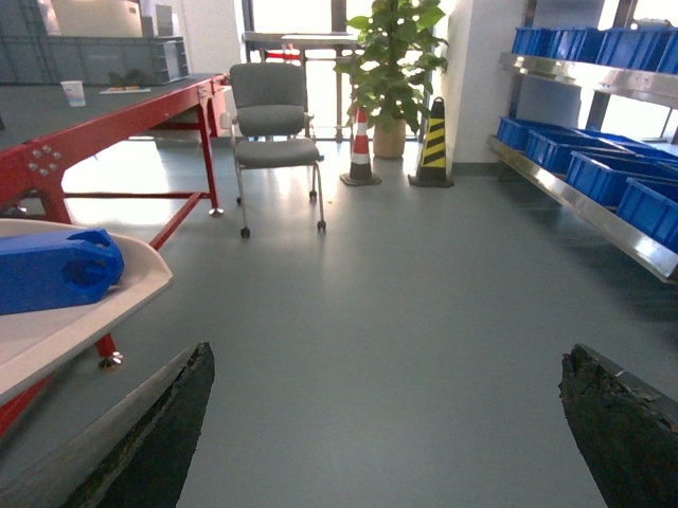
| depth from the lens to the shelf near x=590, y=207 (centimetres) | 201 |
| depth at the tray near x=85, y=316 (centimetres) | 27 |
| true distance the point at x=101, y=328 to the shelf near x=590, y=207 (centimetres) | 220 |
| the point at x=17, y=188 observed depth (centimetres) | 105 |
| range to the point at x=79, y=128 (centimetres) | 129 |
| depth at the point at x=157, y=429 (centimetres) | 7 |
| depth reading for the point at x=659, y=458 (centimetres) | 7 |
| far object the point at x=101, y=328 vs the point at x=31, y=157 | point at x=31, y=157 |
